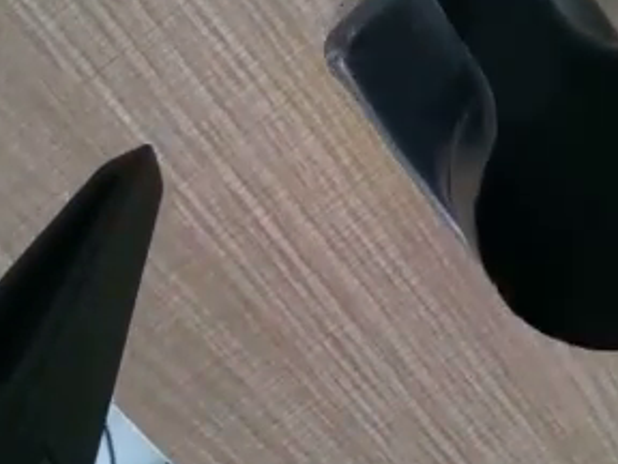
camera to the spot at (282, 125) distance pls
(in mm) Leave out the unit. 194
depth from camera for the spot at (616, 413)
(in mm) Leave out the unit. 220
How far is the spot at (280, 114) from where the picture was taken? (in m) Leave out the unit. 0.193
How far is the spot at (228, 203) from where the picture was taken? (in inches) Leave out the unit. 8.0
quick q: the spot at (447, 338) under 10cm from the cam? no
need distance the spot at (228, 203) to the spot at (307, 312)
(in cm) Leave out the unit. 4.1
